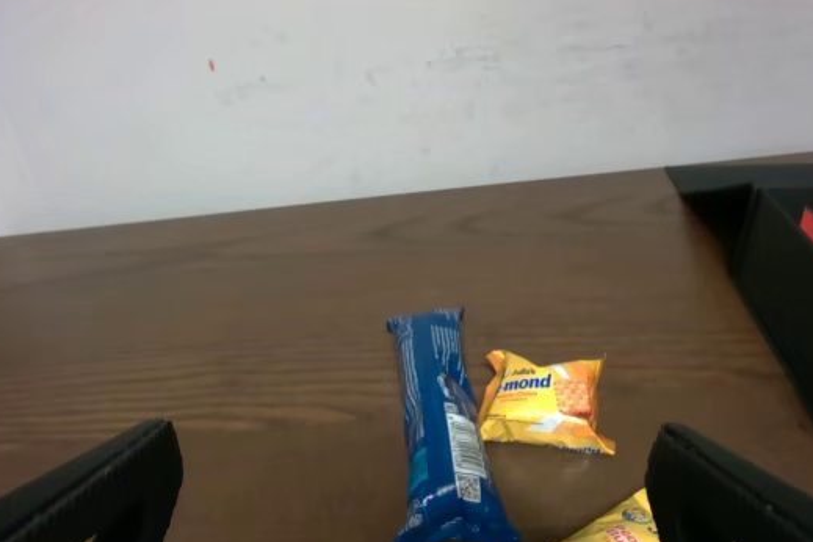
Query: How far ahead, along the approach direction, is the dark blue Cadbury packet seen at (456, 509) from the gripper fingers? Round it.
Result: Close to 8 centimeters.
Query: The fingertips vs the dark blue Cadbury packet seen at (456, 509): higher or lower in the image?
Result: The fingertips are higher in the image.
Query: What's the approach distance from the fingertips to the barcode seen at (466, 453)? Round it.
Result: That'd be 11 centimeters.
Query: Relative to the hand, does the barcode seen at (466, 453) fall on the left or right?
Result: Should be right.
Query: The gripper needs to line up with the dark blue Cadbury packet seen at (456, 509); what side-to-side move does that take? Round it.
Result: For the dark blue Cadbury packet seen at (456, 509): 2 centimeters to the right.
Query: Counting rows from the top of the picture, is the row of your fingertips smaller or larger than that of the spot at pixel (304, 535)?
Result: The row number is smaller for the fingertips.
